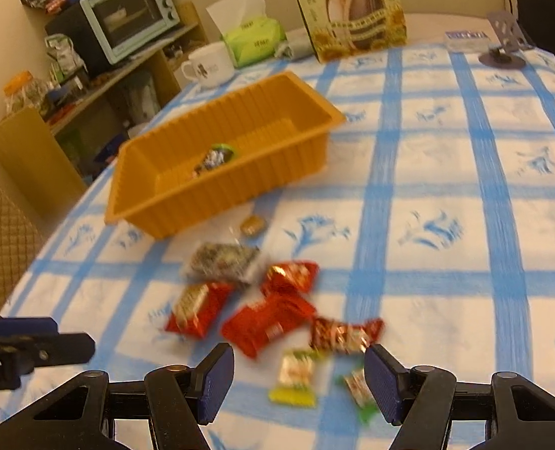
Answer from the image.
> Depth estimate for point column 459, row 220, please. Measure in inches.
about 12.2 inches
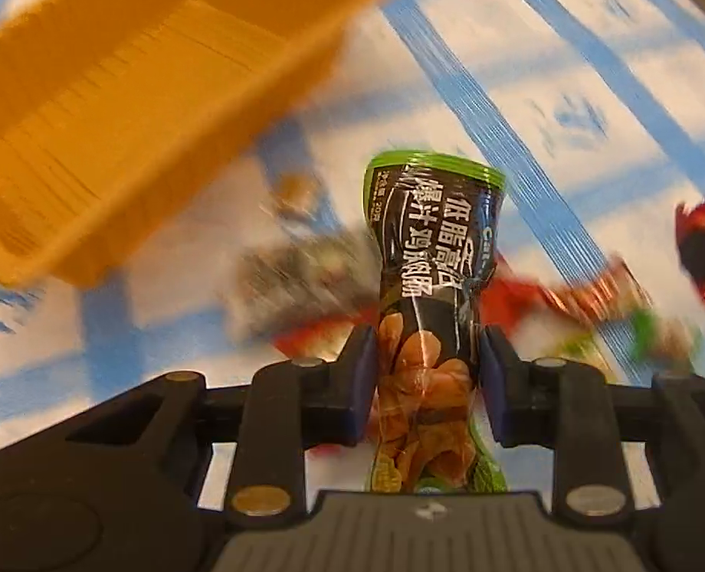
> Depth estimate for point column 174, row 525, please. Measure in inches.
about 2.4 inches
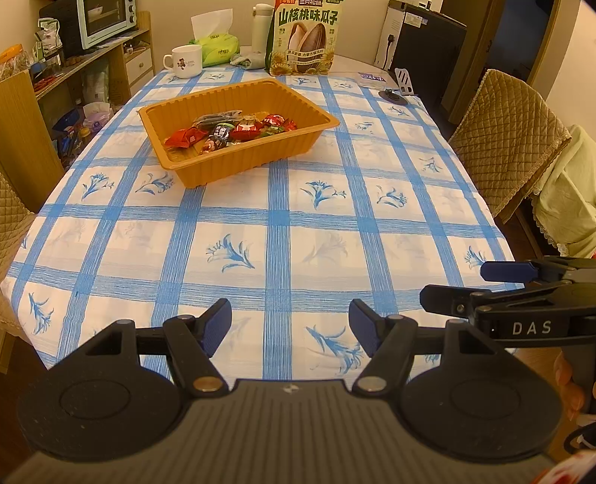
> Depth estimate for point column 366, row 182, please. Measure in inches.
about 16.6 inches
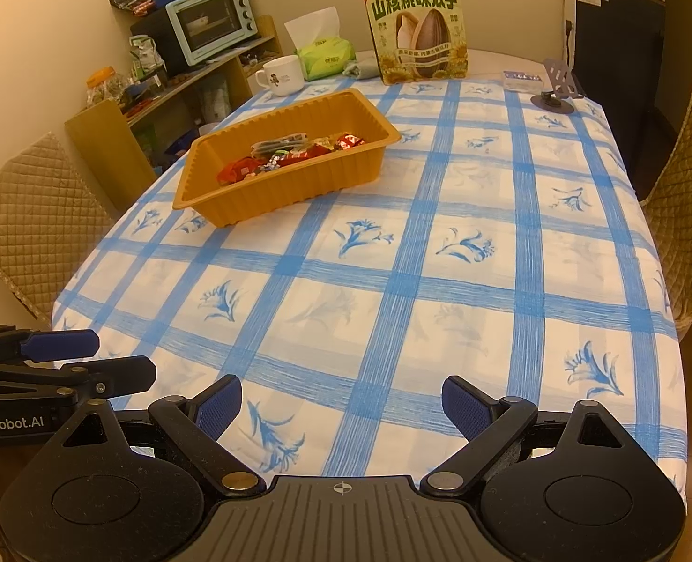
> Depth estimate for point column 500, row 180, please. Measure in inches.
about 15.3 inches
